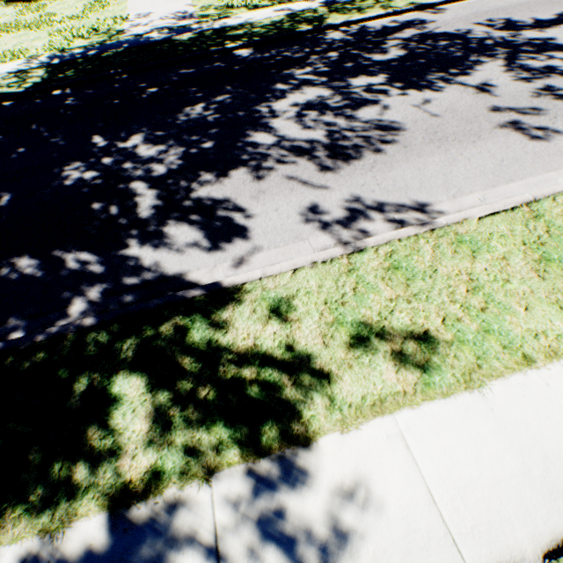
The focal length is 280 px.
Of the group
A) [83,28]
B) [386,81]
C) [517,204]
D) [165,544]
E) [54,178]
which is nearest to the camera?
[165,544]

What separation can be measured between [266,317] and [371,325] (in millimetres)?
1213

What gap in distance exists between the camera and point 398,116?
576cm

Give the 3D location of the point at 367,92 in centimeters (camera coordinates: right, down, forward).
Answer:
(197, -433, 646)

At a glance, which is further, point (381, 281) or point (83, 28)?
point (83, 28)

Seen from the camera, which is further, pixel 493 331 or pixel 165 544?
pixel 493 331

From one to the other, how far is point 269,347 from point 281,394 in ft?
1.69

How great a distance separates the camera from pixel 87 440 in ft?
9.10

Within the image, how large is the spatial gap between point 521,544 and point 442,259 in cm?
269

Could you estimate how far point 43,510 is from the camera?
248 centimetres

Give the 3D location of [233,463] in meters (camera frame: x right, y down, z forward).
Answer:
(-0.43, 1.64, 2.55)

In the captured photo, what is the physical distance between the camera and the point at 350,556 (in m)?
2.14

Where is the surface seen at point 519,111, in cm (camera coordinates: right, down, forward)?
(462, -330, 546)

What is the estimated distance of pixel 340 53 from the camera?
26.0ft

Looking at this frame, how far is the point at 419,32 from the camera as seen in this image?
828cm

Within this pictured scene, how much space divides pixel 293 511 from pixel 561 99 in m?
8.35

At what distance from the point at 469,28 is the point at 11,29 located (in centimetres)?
1961

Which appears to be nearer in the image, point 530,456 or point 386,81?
point 530,456

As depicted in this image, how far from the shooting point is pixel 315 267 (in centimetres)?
369

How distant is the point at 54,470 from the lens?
2.65 meters

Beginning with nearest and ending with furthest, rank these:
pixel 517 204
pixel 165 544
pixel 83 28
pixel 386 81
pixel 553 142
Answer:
pixel 165 544, pixel 517 204, pixel 553 142, pixel 386 81, pixel 83 28

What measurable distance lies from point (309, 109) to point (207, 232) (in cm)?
402

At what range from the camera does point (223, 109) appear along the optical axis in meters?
6.68
